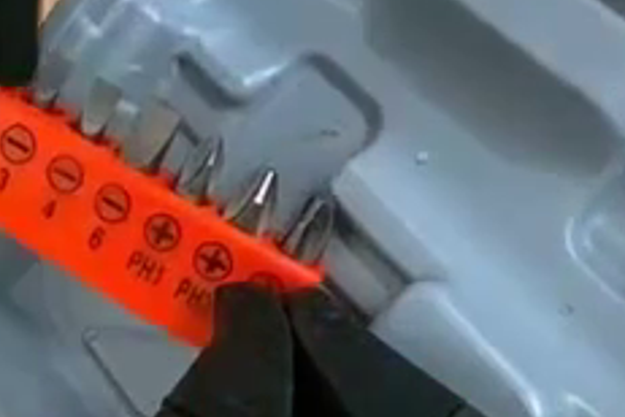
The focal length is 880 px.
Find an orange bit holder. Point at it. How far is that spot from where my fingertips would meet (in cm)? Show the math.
Where the fingertips would meet: at (297, 337), depth ~ 10.9 cm
Orange bit holder: at (147, 247), depth ~ 11.0 cm
Ahead = object depth - fingertip depth = 11.0 - 10.9 = 0.1 cm
Right of the fingertips ~ -1.9 cm
Down from the fingertips ~ -1.1 cm
Distance = sqrt(ahead**2 + right**2 + down**2) = sqrt(0.1**2 + (-1.9)**2 + (-1.1)**2) = 2.2 cm
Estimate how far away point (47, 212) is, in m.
0.113
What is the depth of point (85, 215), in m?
0.112
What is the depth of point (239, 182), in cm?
11.2
